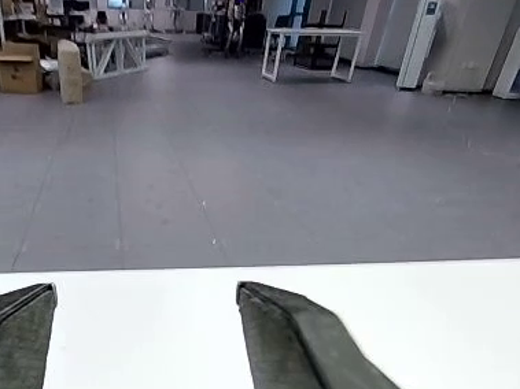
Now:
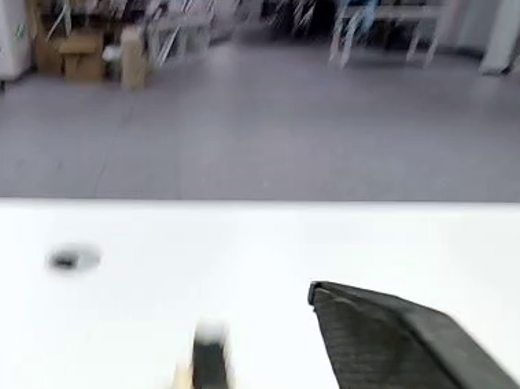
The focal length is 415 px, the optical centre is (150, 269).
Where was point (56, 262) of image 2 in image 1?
out of view
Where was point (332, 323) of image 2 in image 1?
on the gripper
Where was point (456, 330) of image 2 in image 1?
on the gripper
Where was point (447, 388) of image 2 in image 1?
on the gripper
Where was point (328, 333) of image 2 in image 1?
on the gripper
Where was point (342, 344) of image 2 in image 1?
on the gripper
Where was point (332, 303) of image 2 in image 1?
on the gripper
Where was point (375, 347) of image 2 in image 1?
on the gripper
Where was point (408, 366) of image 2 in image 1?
on the gripper
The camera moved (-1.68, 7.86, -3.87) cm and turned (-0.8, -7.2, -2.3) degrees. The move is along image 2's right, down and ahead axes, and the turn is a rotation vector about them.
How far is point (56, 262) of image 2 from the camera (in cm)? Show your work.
Match in image 1: out of view, so can't triangulate
Depth by eye ≈ 42.2 cm
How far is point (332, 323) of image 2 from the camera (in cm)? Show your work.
Match in image 1: it moves with the camera, so can't triangulate
Depth by eye ≈ 9.1 cm
